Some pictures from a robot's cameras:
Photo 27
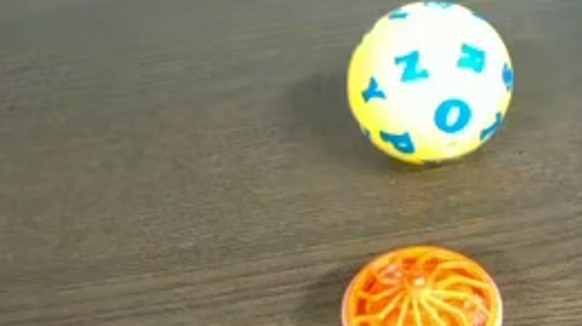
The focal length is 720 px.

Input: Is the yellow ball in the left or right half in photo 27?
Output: right
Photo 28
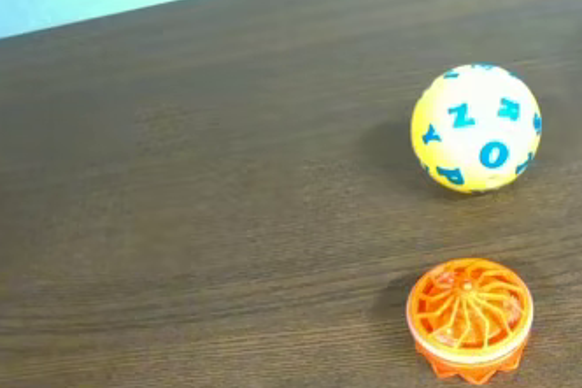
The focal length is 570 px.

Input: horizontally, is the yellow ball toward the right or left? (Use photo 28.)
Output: right
